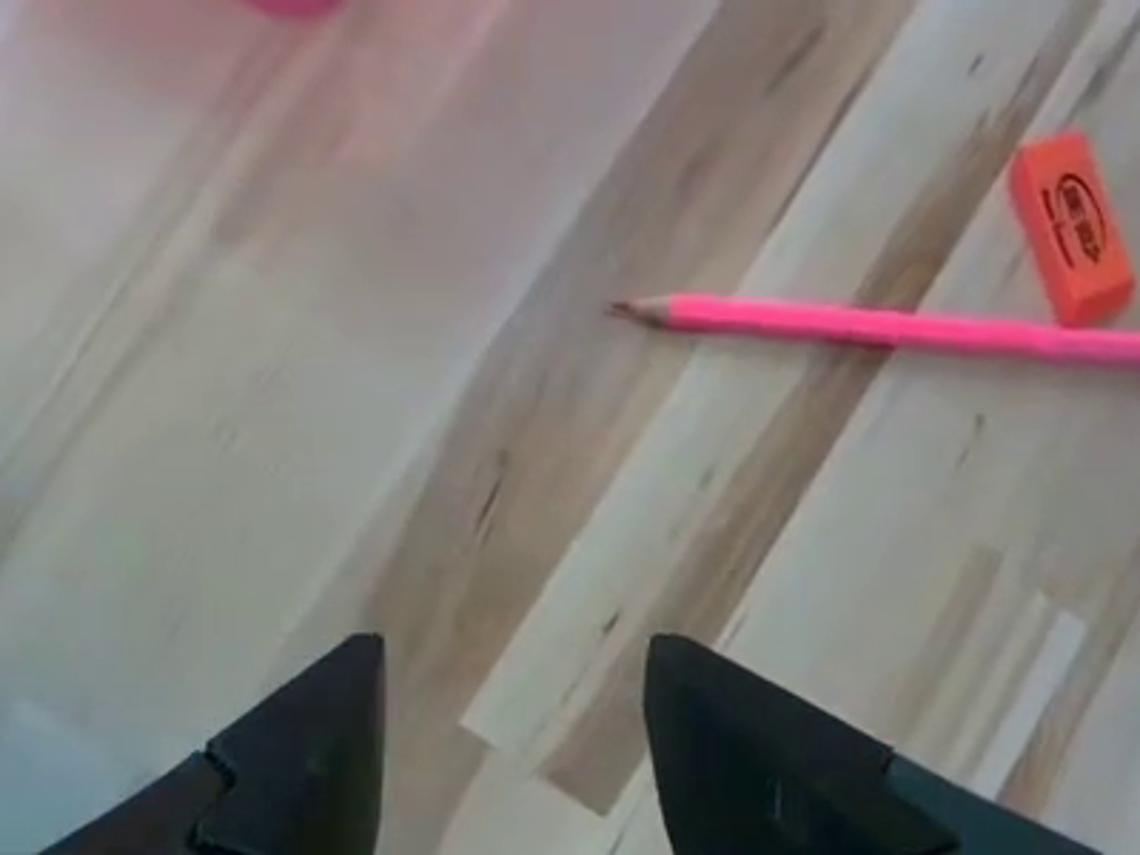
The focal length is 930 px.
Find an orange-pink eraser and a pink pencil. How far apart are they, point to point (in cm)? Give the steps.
Orange-pink eraser: at (1070, 229), depth ≈ 24.7 cm
Pink pencil: at (927, 332), depth ≈ 24.0 cm
Difference in the image plane ≈ 5.1 cm
Depth difference = 24.7 - 24.0 = 0.7 cm
Total distance = sqrt(difference in the image plane^2 + depth difference^2) = sqrt(5.1^2 + 0.7^2) = 5.1 cm
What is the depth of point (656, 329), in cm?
23.5
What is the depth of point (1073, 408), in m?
0.250
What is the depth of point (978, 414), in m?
0.246
